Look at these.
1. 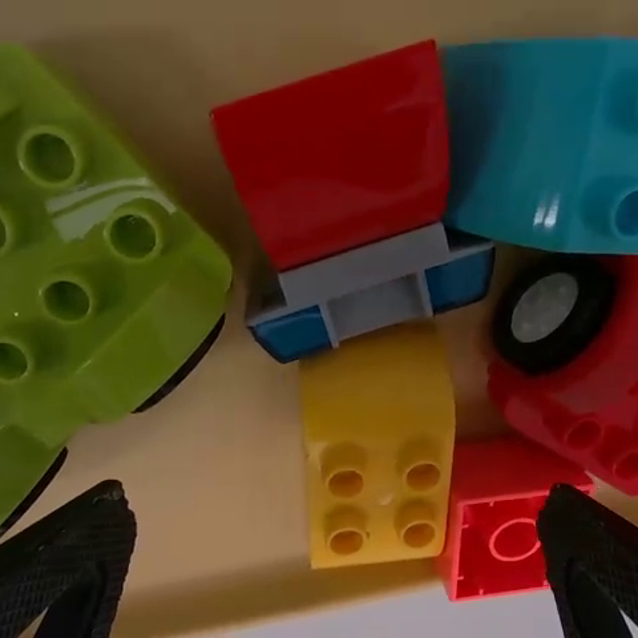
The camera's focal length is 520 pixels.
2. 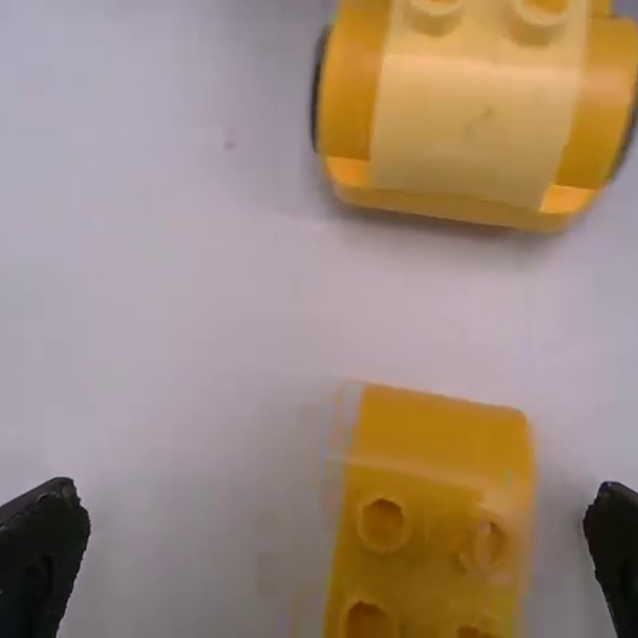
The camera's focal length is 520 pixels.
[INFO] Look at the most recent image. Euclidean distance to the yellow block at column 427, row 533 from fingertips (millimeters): 19
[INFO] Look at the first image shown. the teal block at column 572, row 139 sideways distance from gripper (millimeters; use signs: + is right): 36
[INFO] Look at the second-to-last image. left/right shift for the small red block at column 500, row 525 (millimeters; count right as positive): 38
